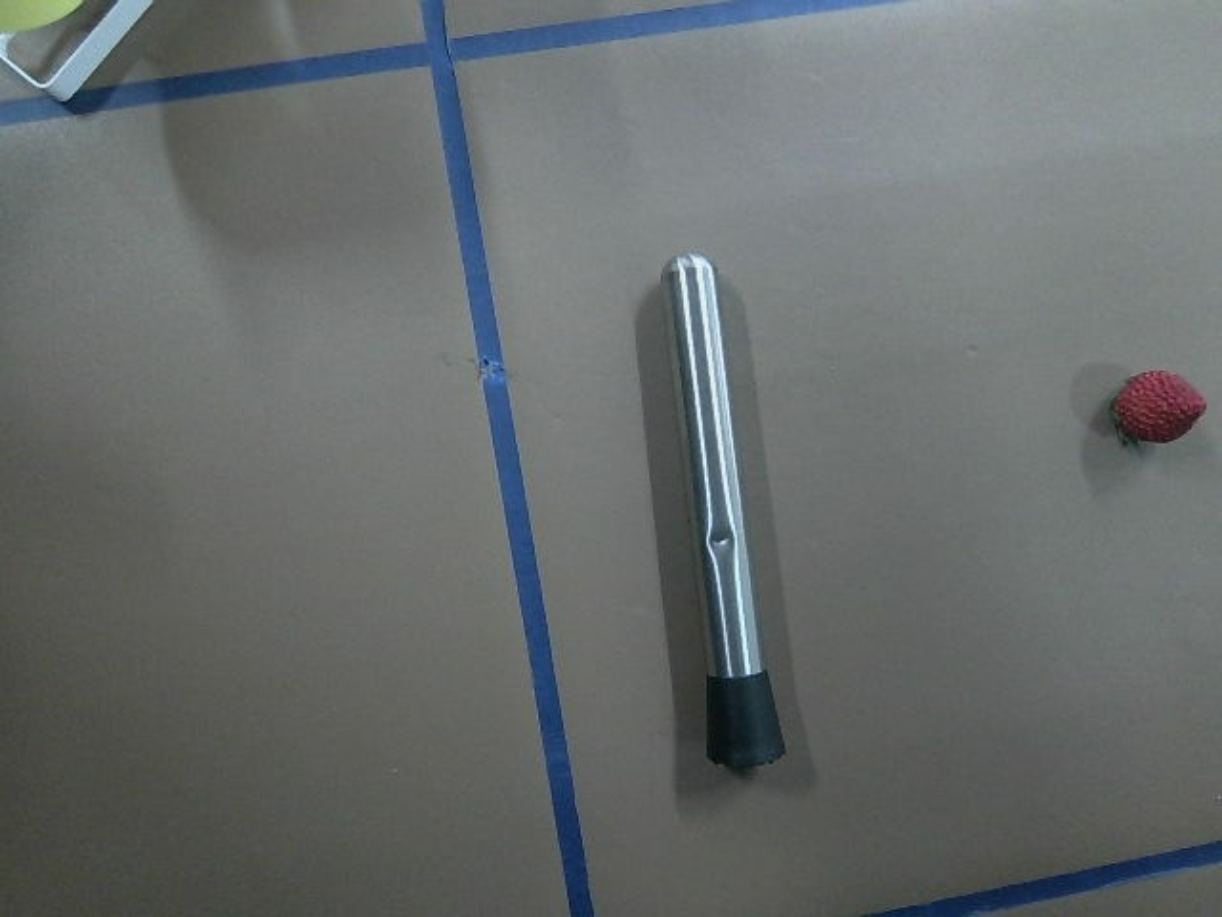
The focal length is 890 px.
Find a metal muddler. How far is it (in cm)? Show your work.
Location: (745, 726)
Opposite edges: (699, 255), (747, 767)
Size in the image = sqrt((747 - 699)^2 + (767 - 255)^2) = 514 px
Real size: about 20.7 cm
Depth = focal length * real size / size in the image = 890 * 20.7 / 514 = 35.8 cm
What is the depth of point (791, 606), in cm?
38.1
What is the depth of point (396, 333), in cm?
36.9
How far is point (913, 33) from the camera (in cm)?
38.5
